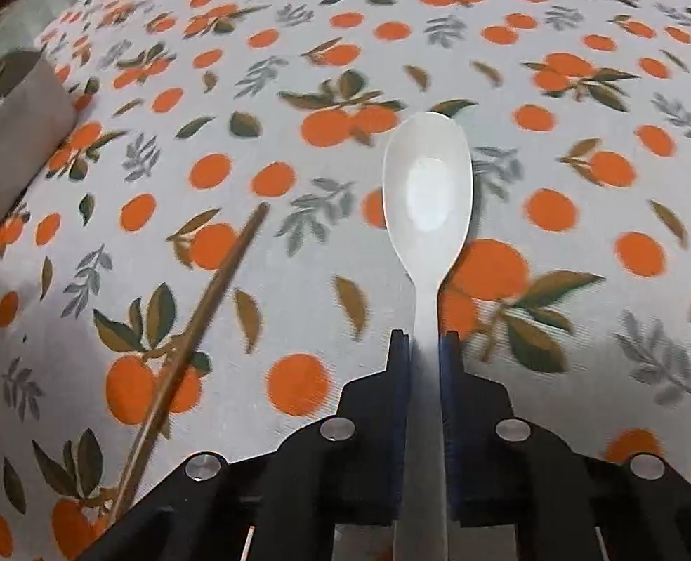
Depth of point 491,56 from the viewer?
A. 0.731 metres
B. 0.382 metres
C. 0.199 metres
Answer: C.
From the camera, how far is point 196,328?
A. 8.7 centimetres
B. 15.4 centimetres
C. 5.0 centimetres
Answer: B.
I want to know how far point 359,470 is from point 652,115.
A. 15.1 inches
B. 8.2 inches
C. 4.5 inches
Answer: B.
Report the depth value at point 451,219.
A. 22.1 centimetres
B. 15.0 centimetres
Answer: B.
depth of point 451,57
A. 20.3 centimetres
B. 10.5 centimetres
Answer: A.
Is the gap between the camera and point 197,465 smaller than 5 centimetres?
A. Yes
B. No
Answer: B.
